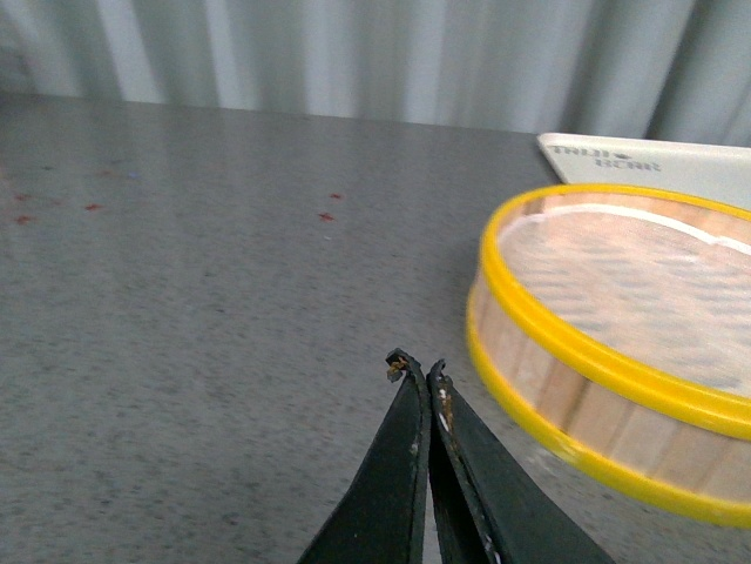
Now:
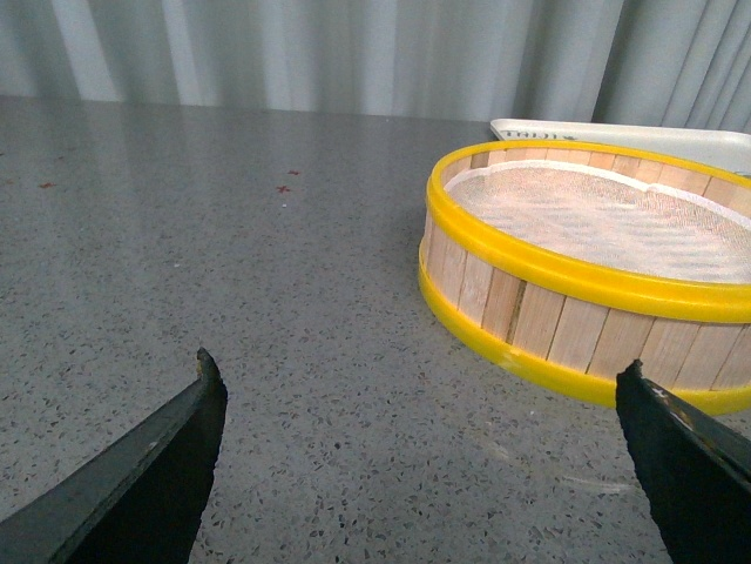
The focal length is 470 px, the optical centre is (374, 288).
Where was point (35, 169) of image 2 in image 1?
[81, 187]
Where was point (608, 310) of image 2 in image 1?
[682, 424]
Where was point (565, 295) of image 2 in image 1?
[634, 402]
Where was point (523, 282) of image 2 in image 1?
[588, 381]
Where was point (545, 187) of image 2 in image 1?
[601, 233]
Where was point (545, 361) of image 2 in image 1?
[604, 458]
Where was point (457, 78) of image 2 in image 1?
[504, 87]
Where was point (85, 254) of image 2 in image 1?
[131, 294]
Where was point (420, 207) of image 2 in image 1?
[466, 244]
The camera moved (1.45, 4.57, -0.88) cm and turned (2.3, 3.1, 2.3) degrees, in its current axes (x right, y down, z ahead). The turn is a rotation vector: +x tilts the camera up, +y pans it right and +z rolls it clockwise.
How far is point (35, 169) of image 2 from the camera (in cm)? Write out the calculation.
Same point in image 1: (81, 187)
Lens distortion: small
Without the rotation = (81, 187) rotated by (-2.3, -3.1, -2.3) degrees = (43, 216)
Shift in y = 216 - 169 = 47 px
Pixels from centre = 216 - 288 = -72 px
Depth = (focal length × move down - pixels from centre × move ahead) / shift = (470 × 4.57 - (-72) × (-0.88)) / 47 = (2147.9 - 63.36) / 47 = 2084.54 / 47 = 44.4 cm
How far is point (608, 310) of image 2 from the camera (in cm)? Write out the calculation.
Same point in image 1: (682, 424)
Lens distortion: small
Without the rotation = (682, 424) rotated by (-2.3, -3.1, -2.3) degrees = (656, 428)
Shift in y = 428 - 310 = 118 px
Pixels from centre = 428 - 288 = 140 px
Depth = (focal length × move down - pixels from centre × move ahead) / shift = (470 × 4.57 - 140 × (-0.88)) / 118 = (2147.9 - (-123.2)) / 118 = 2271.1 / 118 = 19.2 cm
